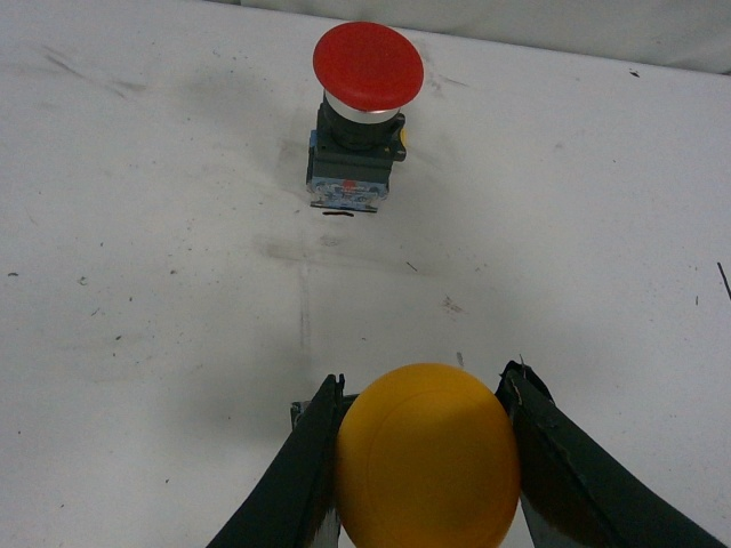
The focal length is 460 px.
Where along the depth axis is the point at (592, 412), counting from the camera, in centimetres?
It's roughly 20.0 centimetres from the lens.
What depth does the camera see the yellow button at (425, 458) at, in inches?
That's 3.1 inches.
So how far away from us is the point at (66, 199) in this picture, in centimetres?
About 19.9 centimetres.
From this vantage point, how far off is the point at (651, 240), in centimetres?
It's 24.4 centimetres away.
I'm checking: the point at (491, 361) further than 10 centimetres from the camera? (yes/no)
yes
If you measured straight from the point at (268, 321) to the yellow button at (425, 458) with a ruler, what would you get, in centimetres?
Just about 12.5 centimetres.
